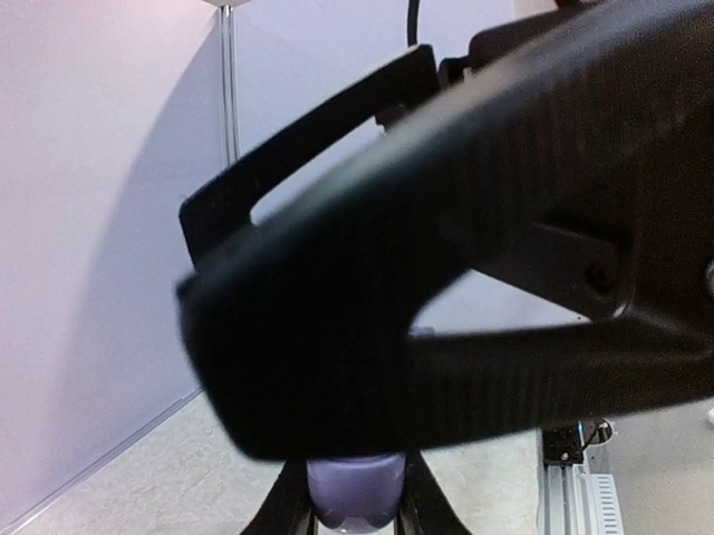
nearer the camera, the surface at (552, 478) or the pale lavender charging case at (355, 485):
the pale lavender charging case at (355, 485)
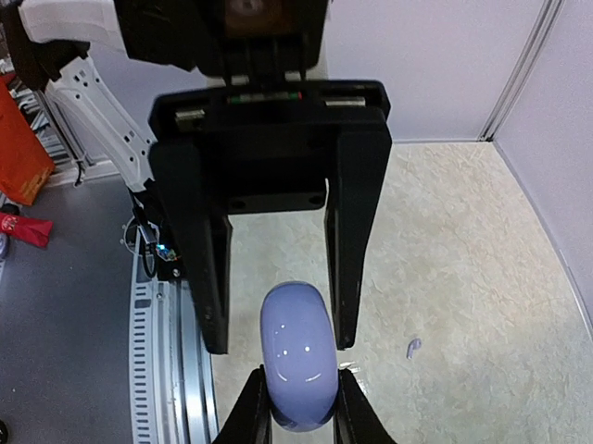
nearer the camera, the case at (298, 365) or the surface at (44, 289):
the case at (298, 365)
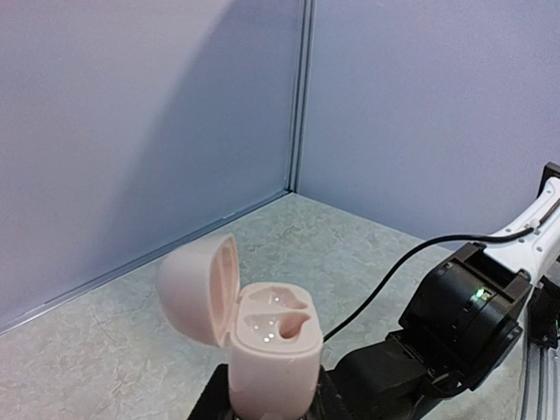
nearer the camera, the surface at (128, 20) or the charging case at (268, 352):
the charging case at (268, 352)
